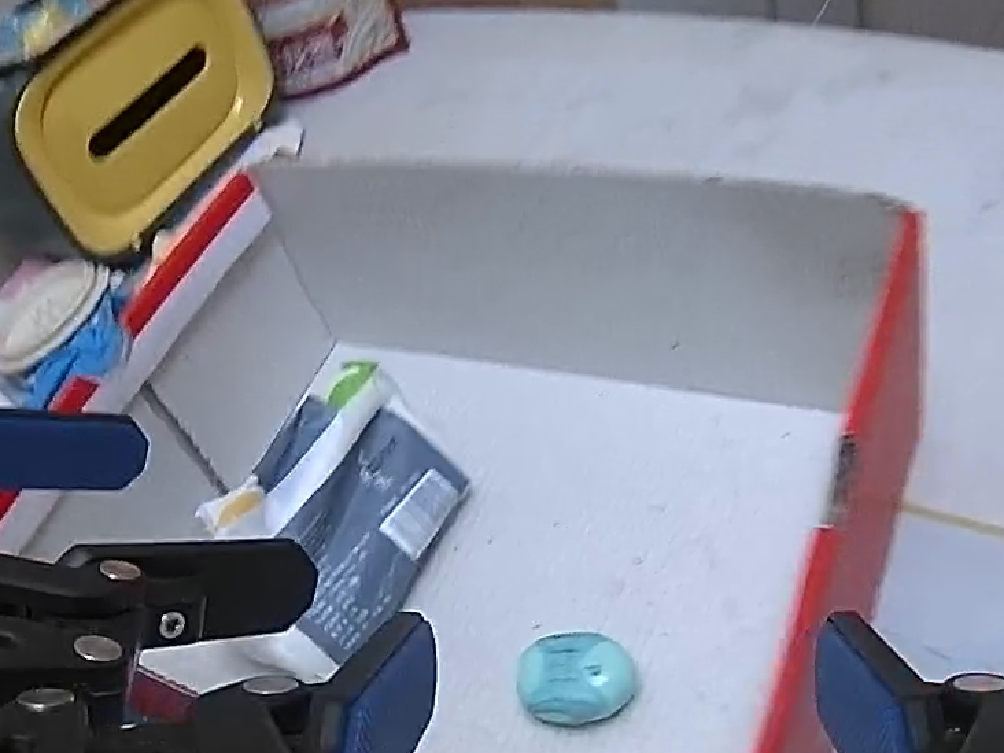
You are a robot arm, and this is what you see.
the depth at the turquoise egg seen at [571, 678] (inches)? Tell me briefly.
From the lens, the turquoise egg seen at [571, 678] is about 12.5 inches away.

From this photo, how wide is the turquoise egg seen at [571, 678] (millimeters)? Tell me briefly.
The turquoise egg seen at [571, 678] is approximately 39 millimeters in width.

